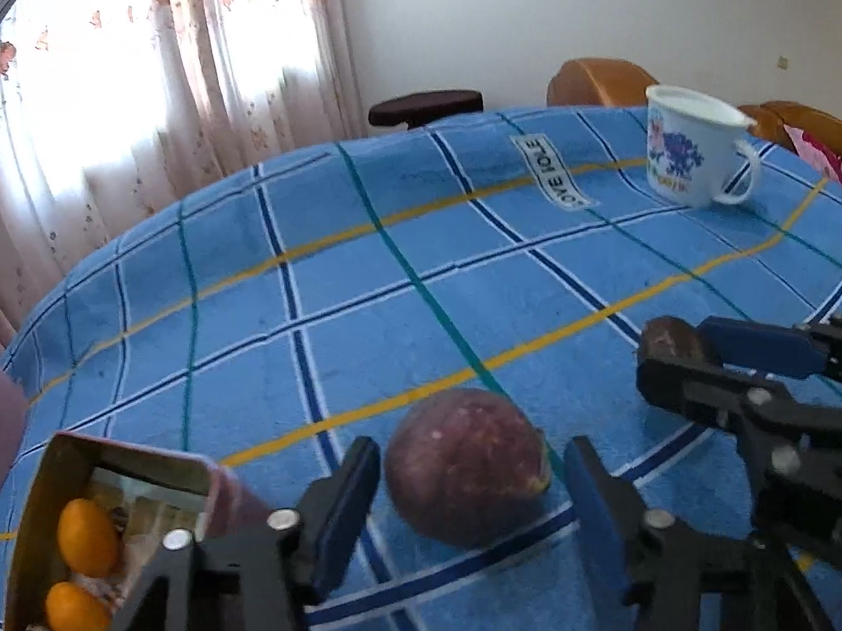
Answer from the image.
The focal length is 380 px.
If crop_x is updated from the purple round fruit seen at (x=466, y=467)'s center x to the white printed cup's center x, does the crop move toward the left or right? right
If someone said the white printed cup is farther from the camera than the dark fruit seen at (x=670, y=341), would they be right or wrong? right
To protect a centred gripper from the white printed cup, on which side should a bumper pad go, right or left? right
Which way would a fan aimed from the dark fruit seen at (x=670, y=341) at the purple round fruit seen at (x=466, y=467) push the air, right or left as seen by the camera? left
